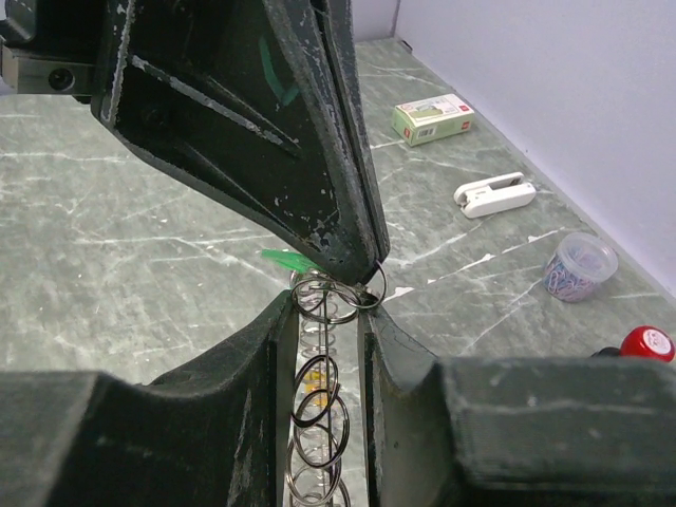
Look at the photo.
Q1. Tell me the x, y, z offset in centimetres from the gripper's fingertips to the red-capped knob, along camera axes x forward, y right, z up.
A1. (20.5, 26.5, -6.3)

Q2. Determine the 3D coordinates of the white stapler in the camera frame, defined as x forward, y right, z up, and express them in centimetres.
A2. (52.2, 20.1, 7.3)

